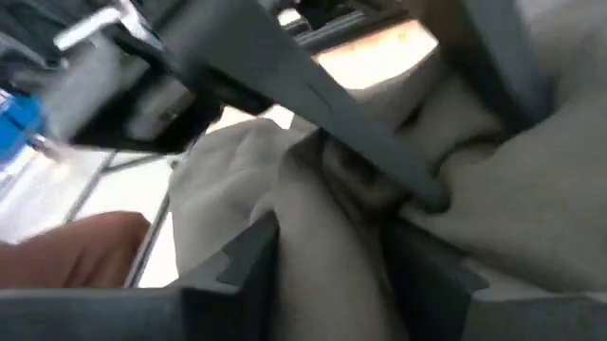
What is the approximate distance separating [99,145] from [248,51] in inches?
2.58

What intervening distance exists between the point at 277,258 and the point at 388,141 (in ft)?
0.151

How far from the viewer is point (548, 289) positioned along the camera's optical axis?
0.215 ft

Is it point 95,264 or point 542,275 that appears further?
point 95,264

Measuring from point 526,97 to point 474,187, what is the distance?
29 millimetres

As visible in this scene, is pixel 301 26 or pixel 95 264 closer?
pixel 301 26

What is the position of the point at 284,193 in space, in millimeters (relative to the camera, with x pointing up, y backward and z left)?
(-7, -98, 6)

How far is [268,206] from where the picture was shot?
0.107 meters

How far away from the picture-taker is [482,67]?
0.276 ft

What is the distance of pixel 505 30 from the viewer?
0.257ft

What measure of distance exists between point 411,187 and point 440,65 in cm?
4.4

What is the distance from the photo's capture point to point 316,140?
0.110 meters

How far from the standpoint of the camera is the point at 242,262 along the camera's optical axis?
0.068 m

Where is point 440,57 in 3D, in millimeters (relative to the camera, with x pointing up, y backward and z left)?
(38, -100, -44)

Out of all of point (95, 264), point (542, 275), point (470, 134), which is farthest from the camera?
point (95, 264)

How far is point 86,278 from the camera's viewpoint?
619 millimetres

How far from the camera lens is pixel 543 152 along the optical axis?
7.3 centimetres

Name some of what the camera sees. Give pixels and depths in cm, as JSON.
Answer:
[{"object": "cloth", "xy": [322, 227], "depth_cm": 8.8}]
